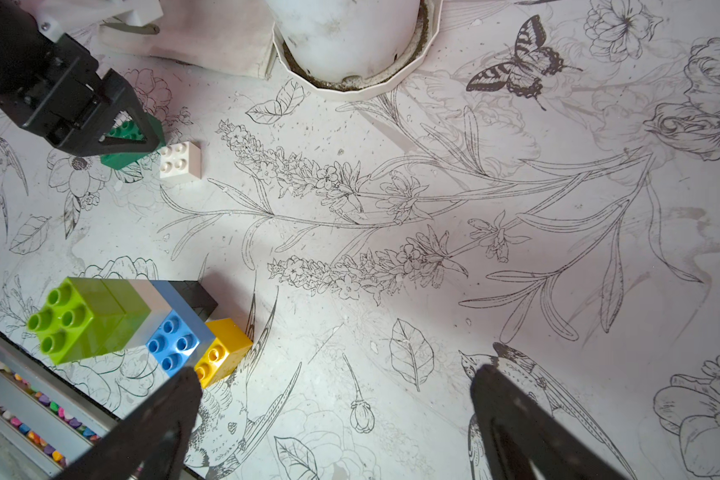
Quick one: lateral offset from the jaws to the yellow brick at <230, 346>?

Roughly 8.3 cm to the left for the yellow brick at <230, 346>.

Looking at the image, is the square white brick at <179, 161> situated on the gripper's left or right?

Left, judging by the image.

What forward distance along the approach axis separates the fingertips from the yellow brick at <230, 346>?

Estimated 9.5 cm.

The round white plastic plant pot at <346, 17> closer than 10 cm to the fingertips? Return a boolean.

False

How far should the end effector advance along its axis to be level with the square white brick at <179, 161>?

20.7 cm.

